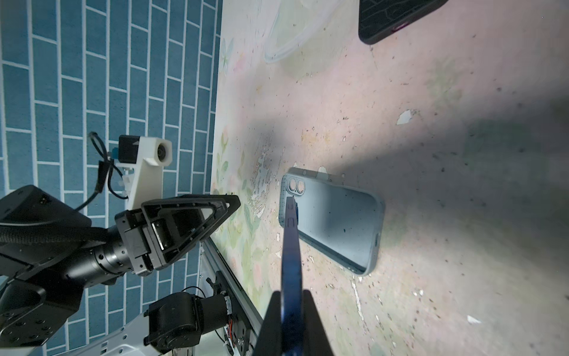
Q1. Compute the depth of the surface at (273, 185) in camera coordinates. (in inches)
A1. Around 12.7 inches

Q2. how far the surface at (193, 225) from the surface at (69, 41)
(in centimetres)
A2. Around 56.9 centimetres

